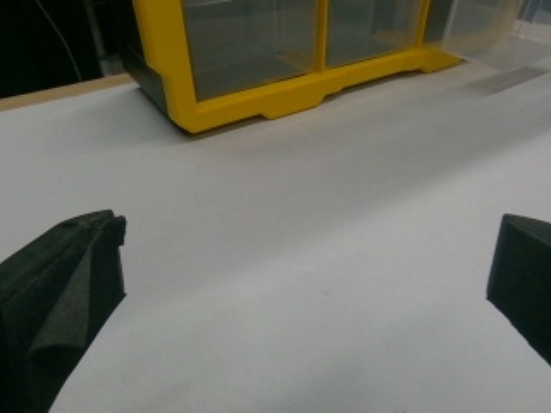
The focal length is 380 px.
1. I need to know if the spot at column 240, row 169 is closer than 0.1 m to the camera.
no
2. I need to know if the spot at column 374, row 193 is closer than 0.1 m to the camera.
no
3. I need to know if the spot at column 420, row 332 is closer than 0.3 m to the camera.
yes
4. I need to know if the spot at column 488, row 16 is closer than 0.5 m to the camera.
yes
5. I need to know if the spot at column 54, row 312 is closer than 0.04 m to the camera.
no
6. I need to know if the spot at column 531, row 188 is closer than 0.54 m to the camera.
yes
